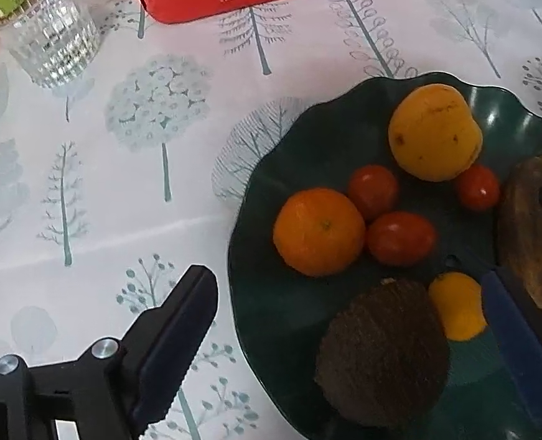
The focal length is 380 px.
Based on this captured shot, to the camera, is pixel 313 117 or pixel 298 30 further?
pixel 298 30

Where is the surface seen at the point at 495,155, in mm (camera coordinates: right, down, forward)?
(142, -39, 211)

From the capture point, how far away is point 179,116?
0.855 feet

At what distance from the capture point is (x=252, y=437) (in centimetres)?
19.2

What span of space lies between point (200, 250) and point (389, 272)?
111mm

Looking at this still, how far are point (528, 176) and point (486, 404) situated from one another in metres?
0.137

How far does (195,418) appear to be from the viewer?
0.649ft

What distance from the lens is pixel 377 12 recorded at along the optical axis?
0.278 meters

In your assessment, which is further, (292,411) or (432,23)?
(432,23)

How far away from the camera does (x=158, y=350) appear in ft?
0.284

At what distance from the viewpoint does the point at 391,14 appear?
276 millimetres

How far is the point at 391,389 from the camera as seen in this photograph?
14.2 cm

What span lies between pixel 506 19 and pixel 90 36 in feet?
1.244

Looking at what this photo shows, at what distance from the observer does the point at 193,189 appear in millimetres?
242

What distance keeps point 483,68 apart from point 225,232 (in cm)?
23.0

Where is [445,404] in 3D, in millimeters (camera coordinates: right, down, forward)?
(90, 106, 179)

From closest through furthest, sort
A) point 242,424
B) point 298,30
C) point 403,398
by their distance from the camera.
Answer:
point 403,398
point 242,424
point 298,30
